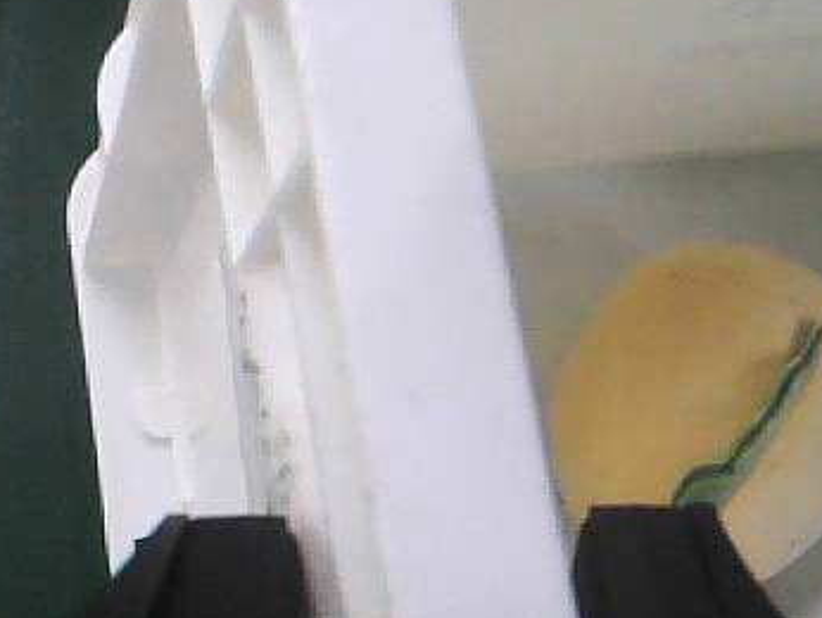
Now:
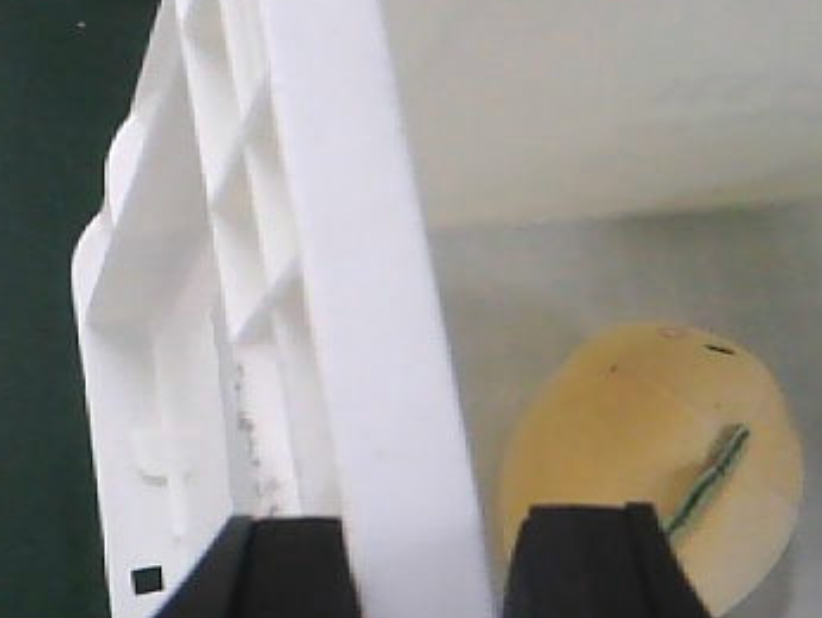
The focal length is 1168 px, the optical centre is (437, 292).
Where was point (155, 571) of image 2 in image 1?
hidden
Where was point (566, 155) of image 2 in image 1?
[643, 90]
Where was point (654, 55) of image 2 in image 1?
out of view
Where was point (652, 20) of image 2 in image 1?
out of view
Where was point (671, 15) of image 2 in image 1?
out of view
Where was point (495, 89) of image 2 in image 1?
[576, 12]
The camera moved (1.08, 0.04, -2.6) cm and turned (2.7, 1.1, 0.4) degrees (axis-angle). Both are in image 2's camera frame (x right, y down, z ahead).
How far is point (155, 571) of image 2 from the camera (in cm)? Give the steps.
Same point in image 1: hidden, so can't triangulate
Estimated depth: about 31.1 cm
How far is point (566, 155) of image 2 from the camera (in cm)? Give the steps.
Same point in image 1: (643, 90)
Lens distortion: small
Without the rotation = (643, 90) rotated by (-2.7, -1.1, -0.4) degrees = (617, 145)
Shift in x = 617 - 566 = 51 px
Pixels from centre = 617 - 437 = 180 px
Depth = (focal length * move right - pixels from centre * move ahead) / shift = (1168 * 1.08 - 180 * (-2.6)) / 51 = (1261.44 - (-468)) / 51 = 1729.44 / 51 = 33.9 cm
